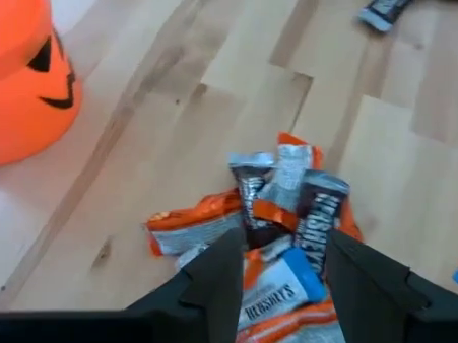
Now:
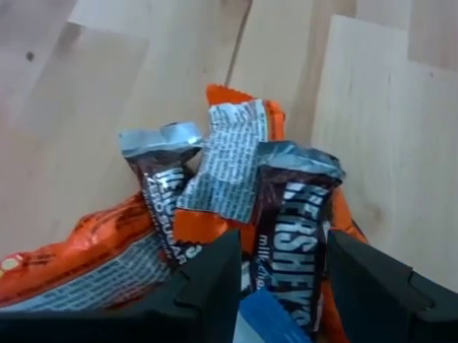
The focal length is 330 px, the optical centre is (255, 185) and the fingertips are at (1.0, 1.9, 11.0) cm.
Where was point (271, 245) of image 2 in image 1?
[305, 225]
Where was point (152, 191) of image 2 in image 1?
[244, 187]
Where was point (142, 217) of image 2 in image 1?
[237, 200]
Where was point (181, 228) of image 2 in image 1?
[257, 209]
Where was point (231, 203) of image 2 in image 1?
[286, 200]
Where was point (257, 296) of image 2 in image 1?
[293, 251]
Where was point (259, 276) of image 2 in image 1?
[296, 241]
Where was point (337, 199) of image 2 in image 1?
[346, 206]
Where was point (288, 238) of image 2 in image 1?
[315, 223]
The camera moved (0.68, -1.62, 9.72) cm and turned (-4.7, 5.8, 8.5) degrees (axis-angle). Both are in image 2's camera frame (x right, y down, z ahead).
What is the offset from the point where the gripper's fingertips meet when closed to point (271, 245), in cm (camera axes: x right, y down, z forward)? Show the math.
Match in image 1: (305, 225)
Lens distortion: small
Without the rotation = (305, 225) rotated by (4.7, -5.8, -8.5) degrees = (274, 192)
Parallax in y = 192 - 245 = -53 px
Pixels from centre = 192 - 185 = 7 px
Depth = (focal length * move down - pixels from centre * move ahead) / parallax = (330 * (-1.62) - 7 * 9.72) / (-53) = (-534.6 - 68.04) / (-53) = -602.64 / (-53) = 11.4 cm
Right of the camera = (x - centre x) * depth / focal length = (271 - 255) * 11.4 / 330 = 0.6 cm
Down from the camera = (y - centre y) * depth / focal length = (245 - 185) * 11.4 / 330 = 2.1 cm
Offset = (right, down, depth) - fingertips = (0.6, 2.1, 11.4) - (1.0, 1.9, 11.0) = (-0.4, 0.2, 0.4) cm
Between the fingers? yes
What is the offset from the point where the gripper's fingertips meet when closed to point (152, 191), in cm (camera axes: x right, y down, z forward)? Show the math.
Match in image 1: (244, 187)
Lens distortion: small
Without the rotation = (244, 187) rotated by (4.7, -5.8, -8.5) degrees = (209, 164)
Parallax in x = 209 - 152 = 57 px
Pixels from centre = 209 - 255 = -46 px
Depth = (focal length * move right - pixels from centre * move ahead) / parallax = (330 * 0.68 - (-46) * 9.72) / 57 = (224.4 - (-447.12)) / 57 = 671.52 / 57 = 11.8 cm
Right of the camera = (x - centre x) * depth / focal length = (152 - 255) * 11.8 / 330 = -3.7 cm
Down from the camera = (y - centre y) * depth / focal length = (191 - 185) * 11.8 / 330 = 0.2 cm
Offset = (right, down, depth) - fingertips = (-3.7, 0.2, 11.8) - (1.0, 1.9, 11.0) = (-4.7, -1.7, 0.8) cm
Between the fingers? maybe
